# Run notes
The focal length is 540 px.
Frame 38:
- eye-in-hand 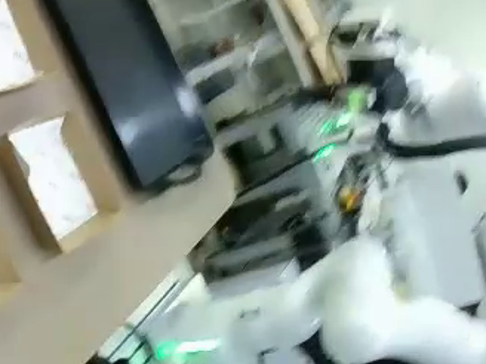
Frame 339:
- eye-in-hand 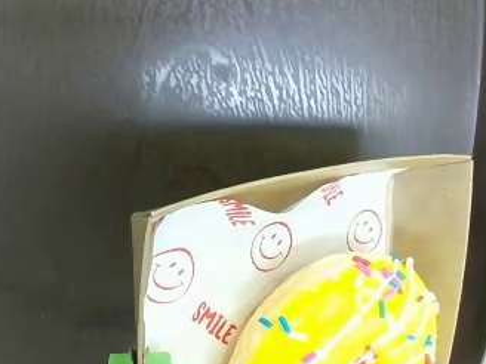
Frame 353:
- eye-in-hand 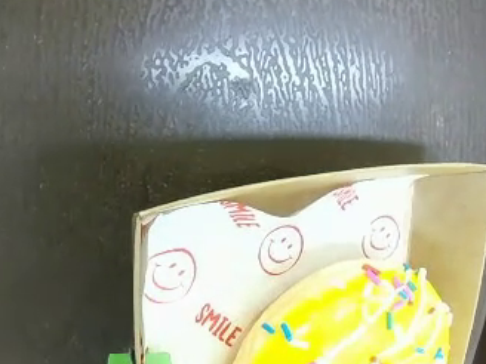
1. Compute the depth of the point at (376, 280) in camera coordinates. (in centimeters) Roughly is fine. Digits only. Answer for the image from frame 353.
17
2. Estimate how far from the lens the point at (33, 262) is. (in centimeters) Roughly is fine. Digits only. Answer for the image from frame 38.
53
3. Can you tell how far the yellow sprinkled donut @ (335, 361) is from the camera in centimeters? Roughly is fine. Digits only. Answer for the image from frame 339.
16
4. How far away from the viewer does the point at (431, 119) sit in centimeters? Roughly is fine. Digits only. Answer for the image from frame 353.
20
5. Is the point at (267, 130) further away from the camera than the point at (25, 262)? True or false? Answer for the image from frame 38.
true
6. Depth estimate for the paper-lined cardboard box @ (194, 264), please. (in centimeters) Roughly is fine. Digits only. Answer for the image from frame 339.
15
